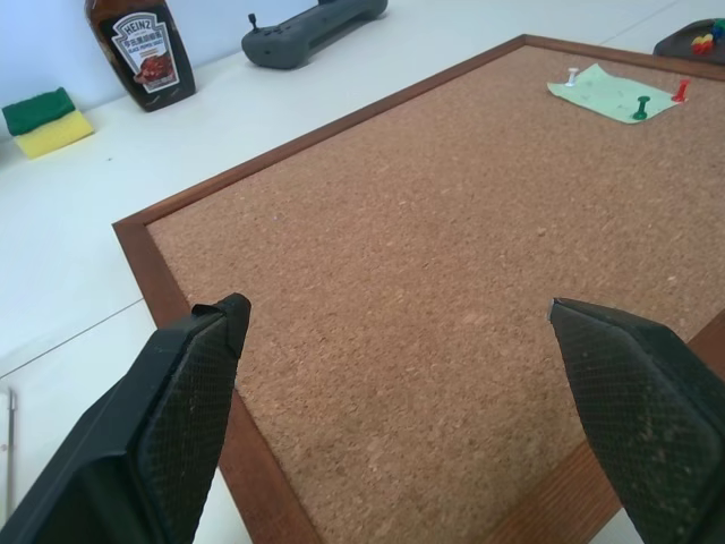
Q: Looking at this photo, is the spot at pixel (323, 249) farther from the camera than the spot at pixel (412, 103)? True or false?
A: false
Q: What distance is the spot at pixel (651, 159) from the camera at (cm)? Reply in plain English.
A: Looking through the camera, the spot at pixel (651, 159) is about 24.1cm away.
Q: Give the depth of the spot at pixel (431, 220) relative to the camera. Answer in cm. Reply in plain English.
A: In this image, the depth of the spot at pixel (431, 220) is roughly 23.5cm.
